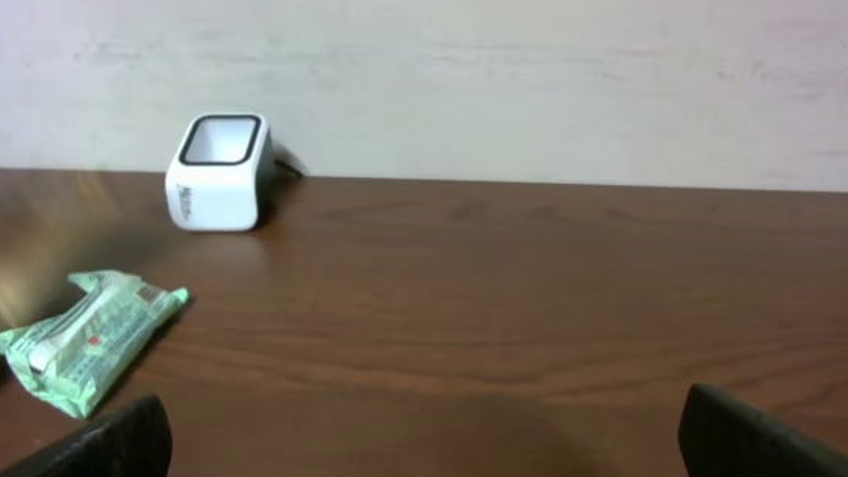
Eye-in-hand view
Operator: With respect to the gripper, is the green packet located on the left or on the right?
Robot: Left
Operator: Estimate the distance from the camera to the green packet.
Robot: ~0.296m
